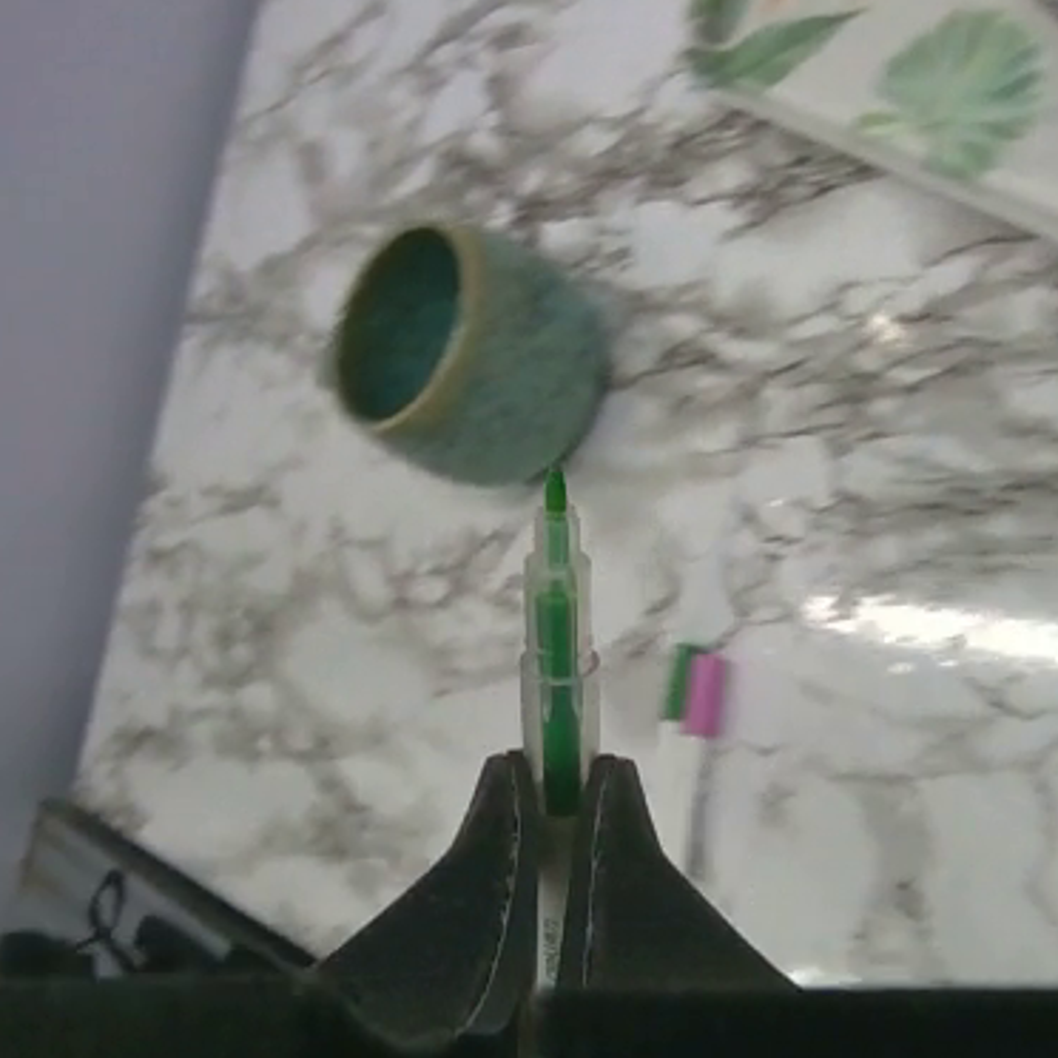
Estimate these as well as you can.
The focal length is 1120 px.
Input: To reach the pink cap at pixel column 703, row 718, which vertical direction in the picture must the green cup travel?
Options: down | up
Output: down
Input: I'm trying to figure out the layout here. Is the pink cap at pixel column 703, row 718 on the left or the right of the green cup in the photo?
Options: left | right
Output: right
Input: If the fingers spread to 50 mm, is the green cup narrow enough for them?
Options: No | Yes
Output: No
